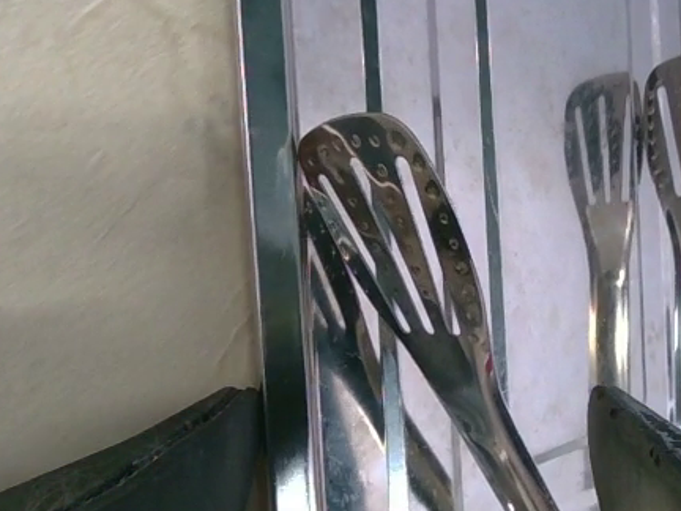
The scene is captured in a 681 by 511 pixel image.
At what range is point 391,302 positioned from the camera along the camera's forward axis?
14.5 cm

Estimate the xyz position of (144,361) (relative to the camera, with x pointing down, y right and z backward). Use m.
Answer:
(0.022, -0.039, -0.146)

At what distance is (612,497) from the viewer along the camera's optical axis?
0.119 m

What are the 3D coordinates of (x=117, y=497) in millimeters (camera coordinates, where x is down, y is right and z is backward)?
(31, -28, -91)

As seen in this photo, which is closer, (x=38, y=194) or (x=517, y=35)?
(x=38, y=194)

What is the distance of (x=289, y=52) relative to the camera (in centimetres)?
16.4

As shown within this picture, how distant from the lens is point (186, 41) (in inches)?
6.09

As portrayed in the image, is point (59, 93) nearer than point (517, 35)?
Yes

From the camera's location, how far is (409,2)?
0.186 metres

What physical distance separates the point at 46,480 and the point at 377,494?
9.3 cm

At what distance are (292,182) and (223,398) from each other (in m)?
0.052

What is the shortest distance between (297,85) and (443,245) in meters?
0.055

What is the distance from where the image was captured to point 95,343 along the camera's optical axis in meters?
0.141

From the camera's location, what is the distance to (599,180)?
0.714 ft

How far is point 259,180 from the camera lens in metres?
0.157

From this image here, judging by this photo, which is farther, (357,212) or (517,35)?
(517,35)

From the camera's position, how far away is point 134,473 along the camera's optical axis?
97 millimetres

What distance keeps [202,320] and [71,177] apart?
3.8 centimetres

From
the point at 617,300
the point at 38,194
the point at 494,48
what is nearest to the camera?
the point at 38,194

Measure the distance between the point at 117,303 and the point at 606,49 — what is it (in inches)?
7.27

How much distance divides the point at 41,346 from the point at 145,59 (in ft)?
0.200

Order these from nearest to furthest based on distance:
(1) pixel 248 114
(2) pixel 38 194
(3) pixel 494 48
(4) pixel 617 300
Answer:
(2) pixel 38 194, (1) pixel 248 114, (3) pixel 494 48, (4) pixel 617 300

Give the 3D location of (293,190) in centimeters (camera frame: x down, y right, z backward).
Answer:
(-1.5, -1.0, -16.0)
